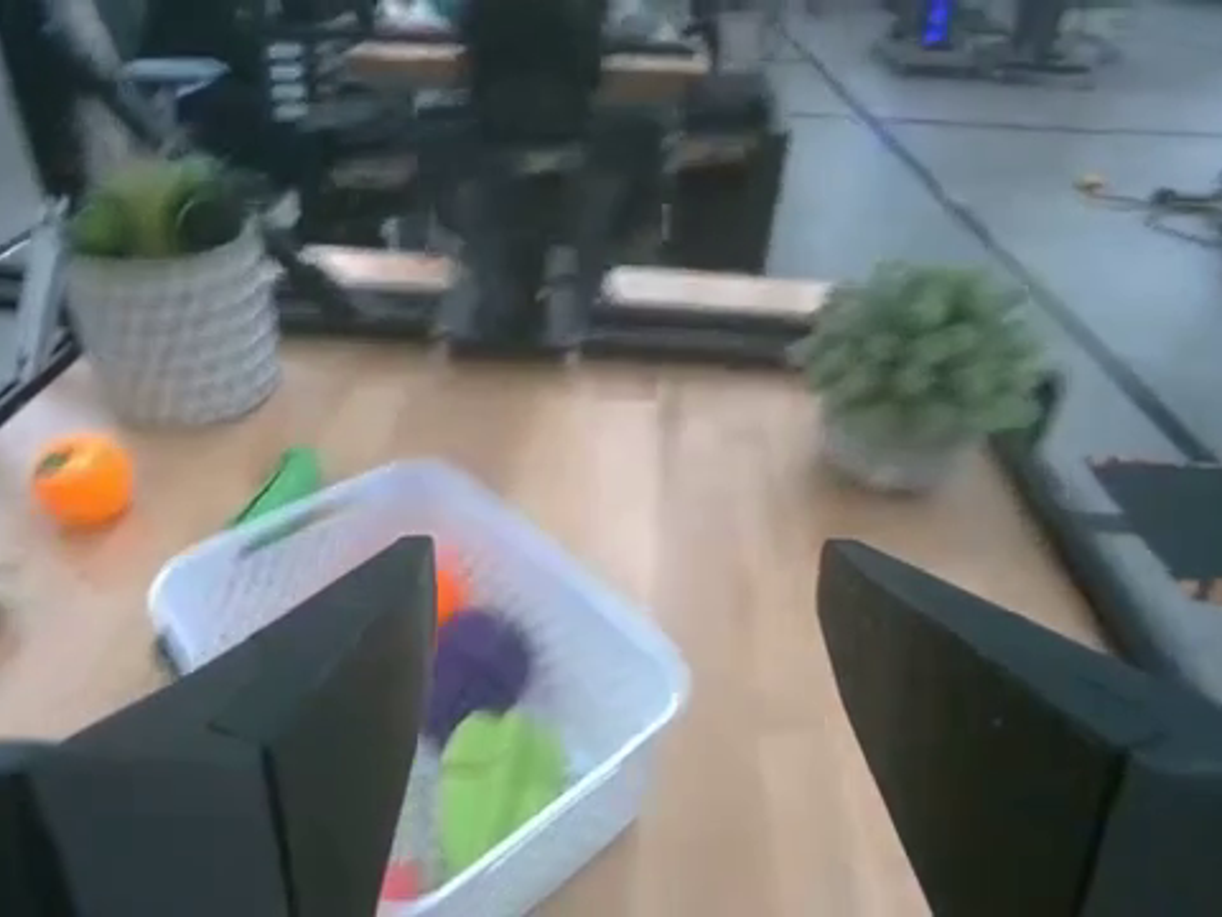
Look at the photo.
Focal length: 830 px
Operator: Which vertical line of a 3x3 composition grid lies farther from the potted plant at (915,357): left or right?
A: right B: left
Robot: B
Operator: Dragging the potted plant to the right in the image: away from the centre or toward the centre?
A: toward the centre B: away from the centre
Robot: B
